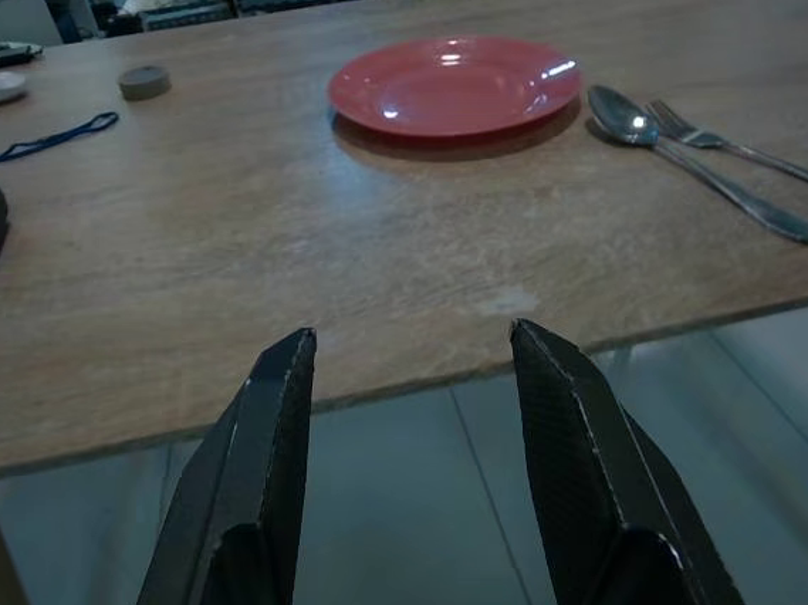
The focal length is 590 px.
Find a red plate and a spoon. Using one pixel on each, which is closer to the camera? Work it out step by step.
Red plate: pixel (469, 84), depth ≈ 49.7 cm
Spoon: pixel (621, 117), depth ≈ 40.9 cm
Depths: 40.9 < 49.7
Closer: spoon
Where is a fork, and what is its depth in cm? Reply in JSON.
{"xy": [673, 127], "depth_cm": 41.1}
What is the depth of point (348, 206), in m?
0.37
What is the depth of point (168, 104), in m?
0.55
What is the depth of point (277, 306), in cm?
30.1
